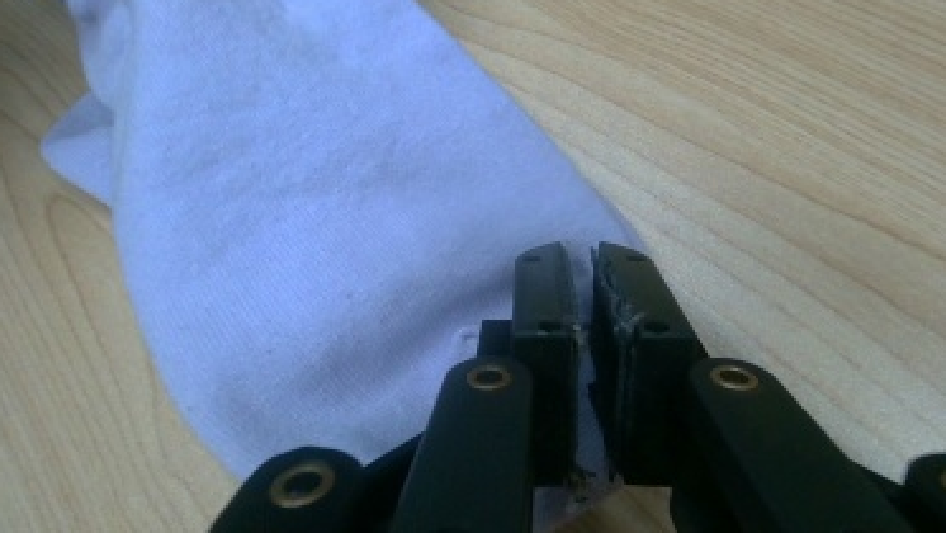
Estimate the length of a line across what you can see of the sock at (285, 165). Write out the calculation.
True size ≈ 9.5 cm
Endpoints: (127, 286), (452, 39)
Size in the image = √((452 − 127)² + (286 − 39)²) = 408 px
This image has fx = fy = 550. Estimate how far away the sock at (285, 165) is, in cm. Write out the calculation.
Depth = focal length × true size / size in the image = 550 × 9.5 / 408 = 12.8 cm
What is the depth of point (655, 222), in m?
0.12
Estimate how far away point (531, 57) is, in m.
0.15
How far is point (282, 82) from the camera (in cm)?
13.4
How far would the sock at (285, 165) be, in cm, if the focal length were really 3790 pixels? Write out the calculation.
Depth = focal length × true size / size in the image = 3790 × 9.5 / 408 = 88.2 cm
